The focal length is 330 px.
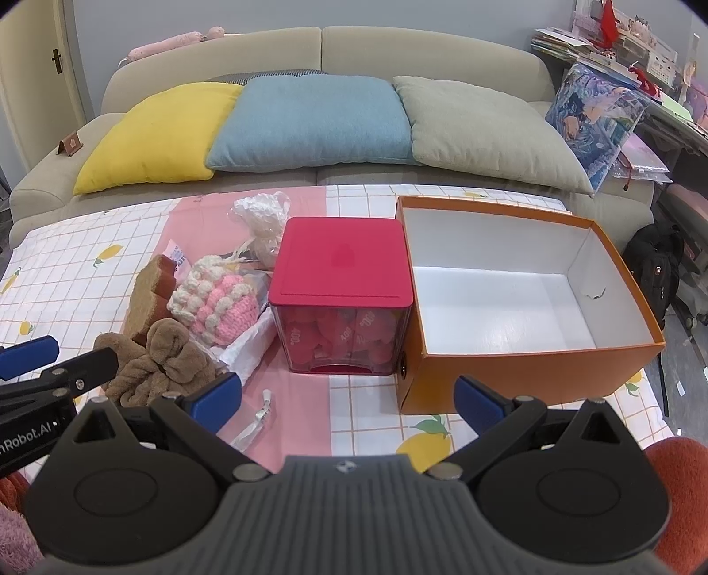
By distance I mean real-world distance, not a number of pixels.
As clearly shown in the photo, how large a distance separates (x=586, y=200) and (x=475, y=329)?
0.620 meters

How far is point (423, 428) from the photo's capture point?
31.4 cm

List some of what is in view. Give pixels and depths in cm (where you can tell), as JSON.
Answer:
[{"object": "empty orange box", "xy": [522, 283], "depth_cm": 44.1}, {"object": "brown plush scrunchie", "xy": [155, 367], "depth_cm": 27.7}, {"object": "small white clip", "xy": [259, 418], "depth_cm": 29.6}, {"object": "white lace pouch", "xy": [263, 225]}]

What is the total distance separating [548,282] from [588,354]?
0.764 feet

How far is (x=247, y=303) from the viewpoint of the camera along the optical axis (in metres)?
0.337

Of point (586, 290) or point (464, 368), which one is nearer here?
point (464, 368)

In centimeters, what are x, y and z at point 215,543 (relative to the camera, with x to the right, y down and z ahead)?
(-2.0, 3.6, 3.6)

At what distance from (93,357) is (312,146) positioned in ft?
1.873

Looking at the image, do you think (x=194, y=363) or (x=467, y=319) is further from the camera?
(x=467, y=319)

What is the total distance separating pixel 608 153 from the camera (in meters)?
0.608

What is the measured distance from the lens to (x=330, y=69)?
1.012m

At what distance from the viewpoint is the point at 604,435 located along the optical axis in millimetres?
64

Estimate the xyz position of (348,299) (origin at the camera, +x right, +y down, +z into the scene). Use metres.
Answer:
(-0.002, 0.000, 0.270)

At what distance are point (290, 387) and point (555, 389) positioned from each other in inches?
11.09

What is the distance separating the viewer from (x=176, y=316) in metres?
0.334

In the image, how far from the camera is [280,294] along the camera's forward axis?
272 mm

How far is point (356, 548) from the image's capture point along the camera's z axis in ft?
0.124
